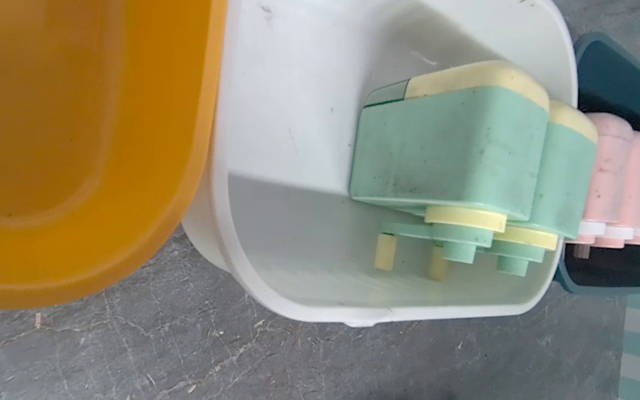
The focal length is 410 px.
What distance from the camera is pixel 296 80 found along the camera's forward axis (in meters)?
0.23

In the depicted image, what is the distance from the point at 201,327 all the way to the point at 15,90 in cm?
12.6

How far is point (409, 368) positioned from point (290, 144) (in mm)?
179

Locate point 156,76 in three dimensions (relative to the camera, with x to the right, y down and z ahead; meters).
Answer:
(-0.058, -0.041, 0.141)

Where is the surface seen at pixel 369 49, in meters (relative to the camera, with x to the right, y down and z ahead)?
(0.025, -0.083, 0.268)

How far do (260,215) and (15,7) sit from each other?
0.442 ft

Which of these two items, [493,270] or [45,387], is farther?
[493,270]

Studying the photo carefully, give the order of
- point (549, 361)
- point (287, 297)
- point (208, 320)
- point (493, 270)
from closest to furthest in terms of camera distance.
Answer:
point (287, 297)
point (208, 320)
point (493, 270)
point (549, 361)

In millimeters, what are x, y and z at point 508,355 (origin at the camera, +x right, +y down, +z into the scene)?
(160, 132, 412)

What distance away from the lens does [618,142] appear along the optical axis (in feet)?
1.02

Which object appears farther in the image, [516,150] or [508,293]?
[508,293]

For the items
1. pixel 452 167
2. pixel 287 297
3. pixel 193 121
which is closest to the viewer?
pixel 193 121

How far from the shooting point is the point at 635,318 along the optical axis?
68.4cm

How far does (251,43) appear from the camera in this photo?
20.8 centimetres

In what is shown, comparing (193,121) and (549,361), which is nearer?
(193,121)

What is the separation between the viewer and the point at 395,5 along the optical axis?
25.2 centimetres

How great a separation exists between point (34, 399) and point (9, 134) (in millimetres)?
97

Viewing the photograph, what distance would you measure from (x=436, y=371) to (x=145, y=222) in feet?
0.92

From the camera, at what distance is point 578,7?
49.0 centimetres

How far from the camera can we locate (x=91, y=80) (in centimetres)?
15.3

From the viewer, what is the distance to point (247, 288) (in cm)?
13.6

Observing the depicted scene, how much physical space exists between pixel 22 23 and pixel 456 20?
0.752 ft

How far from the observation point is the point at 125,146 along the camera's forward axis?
15.0 centimetres
